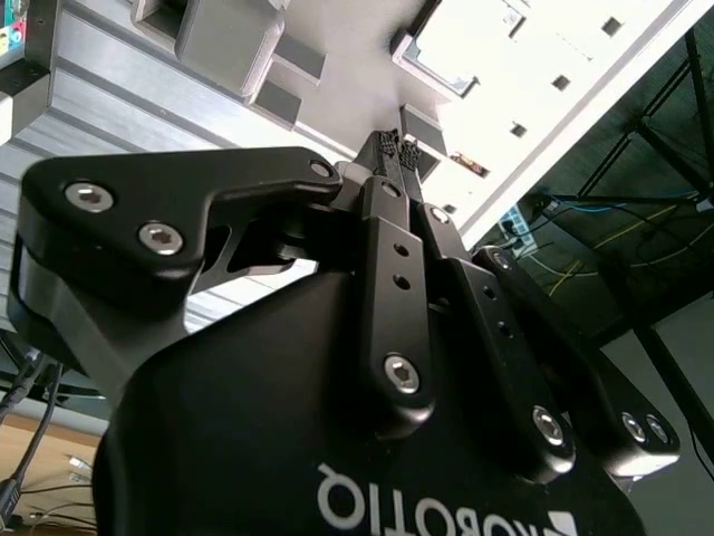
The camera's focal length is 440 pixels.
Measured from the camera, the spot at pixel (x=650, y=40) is 27.2 cm away.
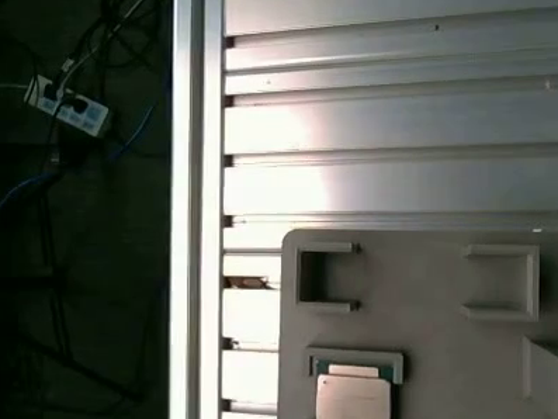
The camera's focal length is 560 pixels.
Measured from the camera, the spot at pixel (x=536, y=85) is 31.3 cm away.
